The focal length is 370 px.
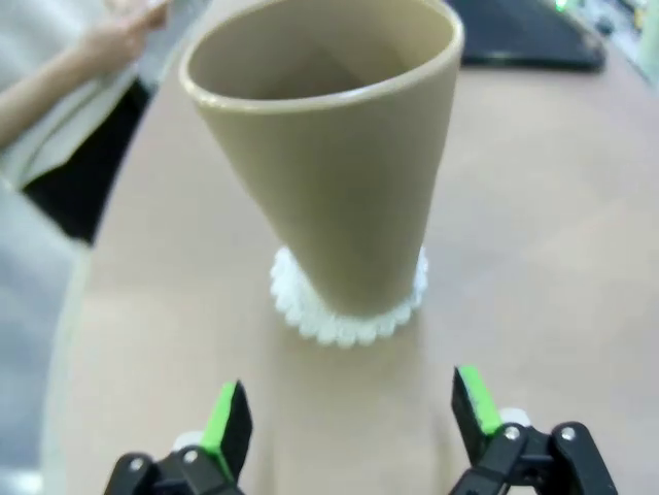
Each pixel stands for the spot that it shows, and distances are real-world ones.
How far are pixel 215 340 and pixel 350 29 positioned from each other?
0.188 m

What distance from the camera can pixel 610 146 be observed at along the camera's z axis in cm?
25.9

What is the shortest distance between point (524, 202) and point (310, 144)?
0.212 metres

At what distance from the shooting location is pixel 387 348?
8.16 inches

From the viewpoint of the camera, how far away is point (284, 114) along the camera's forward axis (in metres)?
0.079

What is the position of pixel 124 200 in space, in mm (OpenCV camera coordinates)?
(-187, -48, 307)

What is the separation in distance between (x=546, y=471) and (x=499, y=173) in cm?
22.6

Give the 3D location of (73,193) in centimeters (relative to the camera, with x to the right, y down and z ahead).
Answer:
(-40.6, -9.6, 49.6)

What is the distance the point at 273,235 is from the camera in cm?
25.8

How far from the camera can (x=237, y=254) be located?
0.836 feet

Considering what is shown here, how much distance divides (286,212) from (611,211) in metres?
0.251

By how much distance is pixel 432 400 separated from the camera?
188 mm

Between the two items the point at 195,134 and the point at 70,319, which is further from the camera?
the point at 70,319

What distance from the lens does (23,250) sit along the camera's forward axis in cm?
120.4

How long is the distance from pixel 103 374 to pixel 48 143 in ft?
1.286

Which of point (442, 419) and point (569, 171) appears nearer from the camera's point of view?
point (442, 419)

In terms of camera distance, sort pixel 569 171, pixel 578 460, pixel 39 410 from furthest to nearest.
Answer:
pixel 39 410, pixel 569 171, pixel 578 460

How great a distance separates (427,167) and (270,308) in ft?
0.486

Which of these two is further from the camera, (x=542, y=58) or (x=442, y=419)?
(x=542, y=58)

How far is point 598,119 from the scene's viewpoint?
0.913 feet

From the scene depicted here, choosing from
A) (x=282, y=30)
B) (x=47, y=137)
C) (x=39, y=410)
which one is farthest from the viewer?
(x=39, y=410)

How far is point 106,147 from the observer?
1.665ft

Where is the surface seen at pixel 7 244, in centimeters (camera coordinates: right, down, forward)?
(-131.7, -3.6, 113.2)
